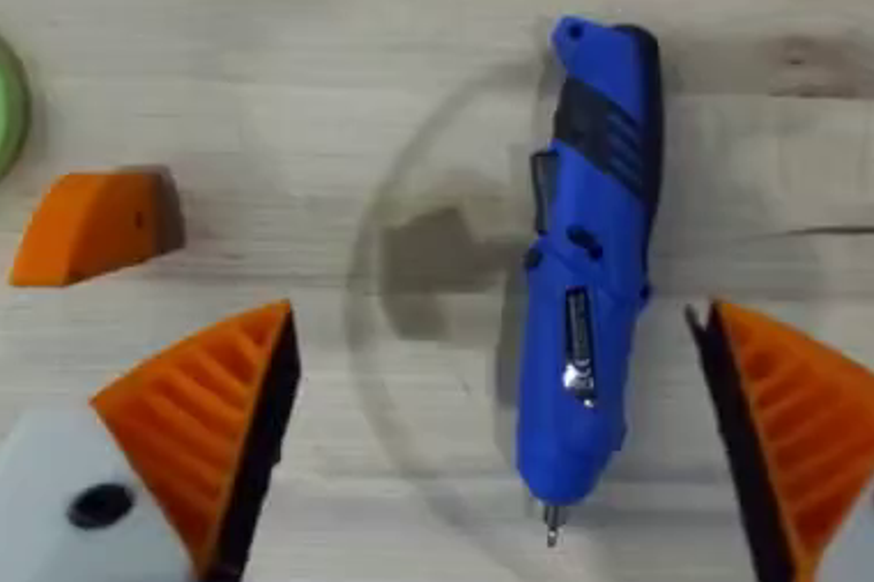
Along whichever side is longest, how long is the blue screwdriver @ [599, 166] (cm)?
19.8 cm

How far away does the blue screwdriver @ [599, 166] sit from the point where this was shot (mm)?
340 mm

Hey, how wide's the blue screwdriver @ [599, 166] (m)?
0.051 m

